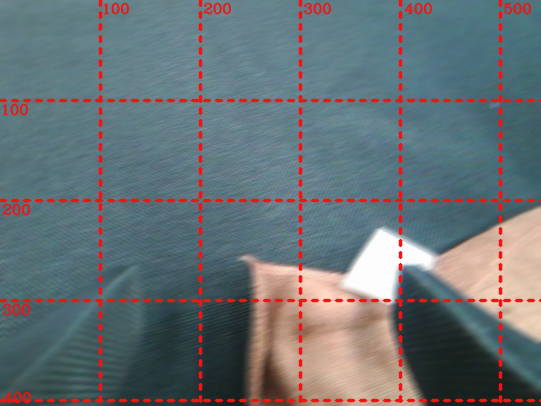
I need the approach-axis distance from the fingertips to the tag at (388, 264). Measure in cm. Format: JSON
{"answer_cm": 6}
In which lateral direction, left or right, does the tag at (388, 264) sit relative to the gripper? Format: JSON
{"answer": "right"}
